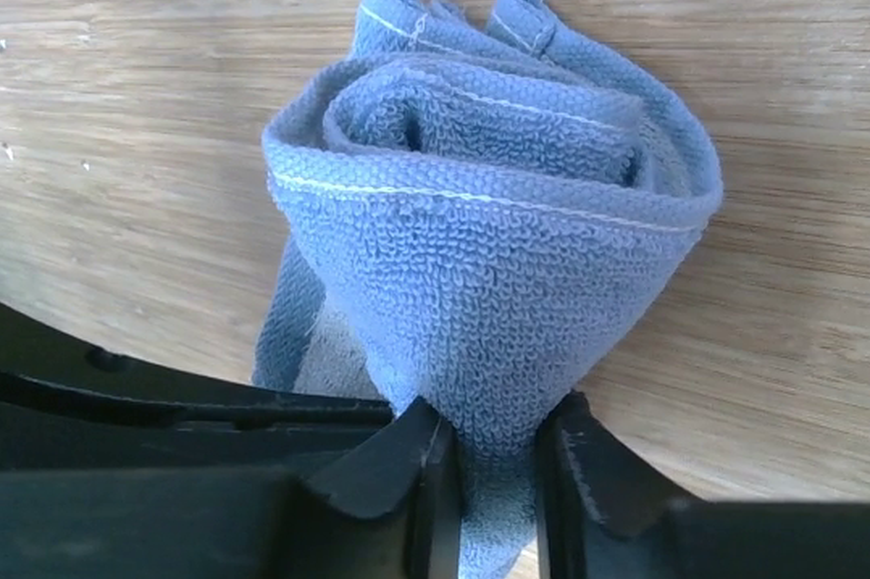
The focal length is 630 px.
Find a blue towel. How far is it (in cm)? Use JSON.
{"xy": [494, 192], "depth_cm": 9.0}
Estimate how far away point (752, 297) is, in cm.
13.0
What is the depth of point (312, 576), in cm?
4.1
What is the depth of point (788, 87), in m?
0.114
